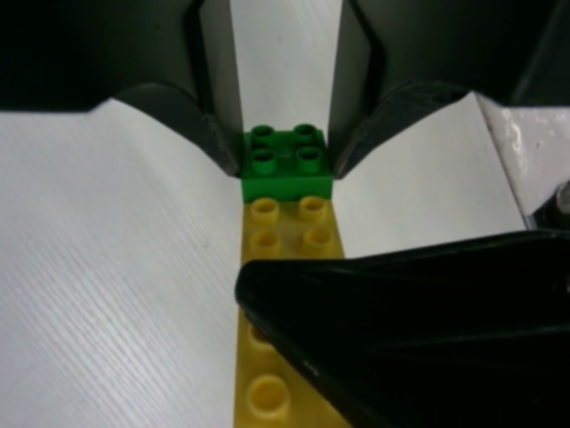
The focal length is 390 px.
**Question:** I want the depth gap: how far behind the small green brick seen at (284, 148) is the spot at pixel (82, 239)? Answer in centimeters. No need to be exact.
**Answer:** 8 centimeters.

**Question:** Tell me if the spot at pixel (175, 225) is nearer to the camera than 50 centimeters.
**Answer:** Yes.

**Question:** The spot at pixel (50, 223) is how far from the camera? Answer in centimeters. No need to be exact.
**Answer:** 22 centimeters.

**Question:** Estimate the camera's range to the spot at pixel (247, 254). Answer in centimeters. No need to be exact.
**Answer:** 11 centimeters.

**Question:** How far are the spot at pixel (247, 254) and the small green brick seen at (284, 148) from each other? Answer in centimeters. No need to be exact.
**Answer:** 5 centimeters.

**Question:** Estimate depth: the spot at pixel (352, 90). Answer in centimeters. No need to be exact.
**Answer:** 10 centimeters.

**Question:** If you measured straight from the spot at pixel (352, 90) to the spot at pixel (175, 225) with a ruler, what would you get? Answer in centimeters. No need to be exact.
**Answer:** 18 centimeters.

